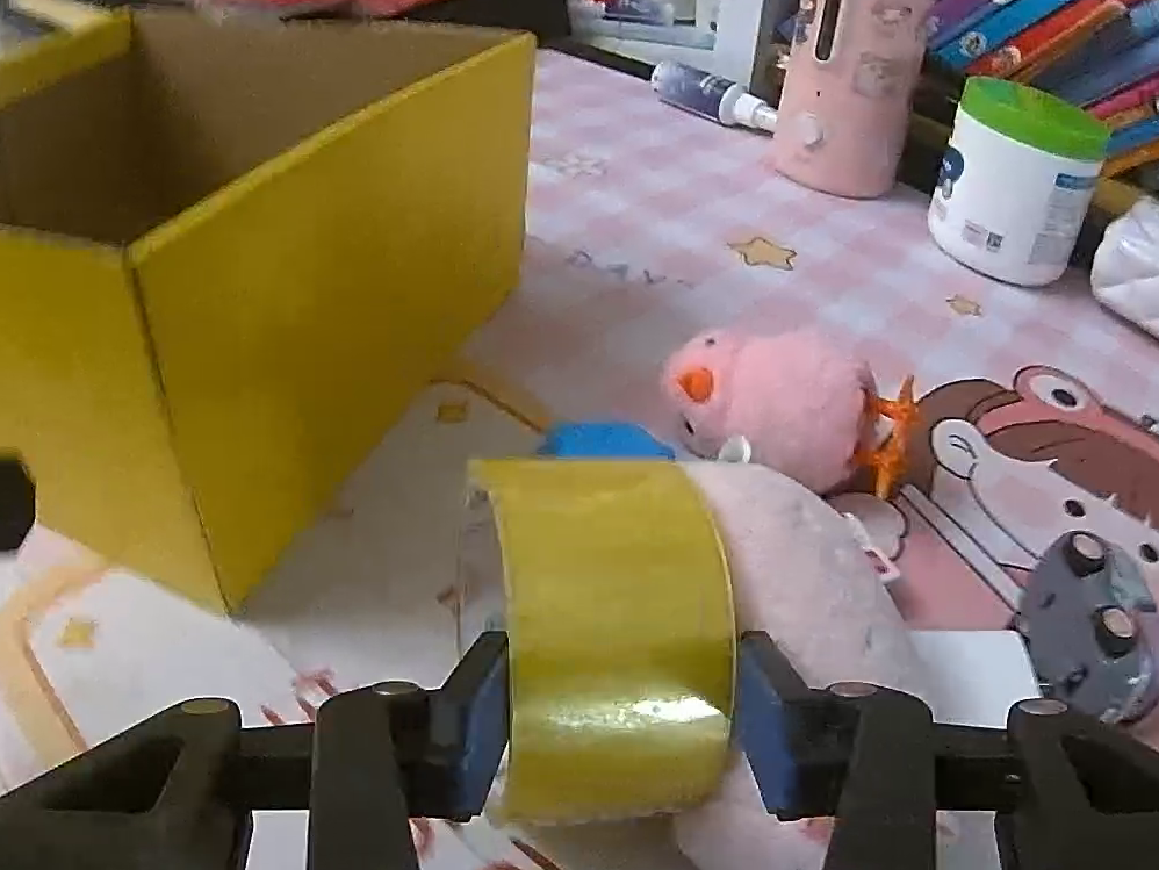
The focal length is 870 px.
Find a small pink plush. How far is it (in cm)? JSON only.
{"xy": [787, 394], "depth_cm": 28.1}
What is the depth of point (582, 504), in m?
0.146
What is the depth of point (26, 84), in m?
0.316
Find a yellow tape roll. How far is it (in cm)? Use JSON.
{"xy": [613, 567], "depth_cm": 13.8}
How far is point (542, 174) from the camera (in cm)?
50.4
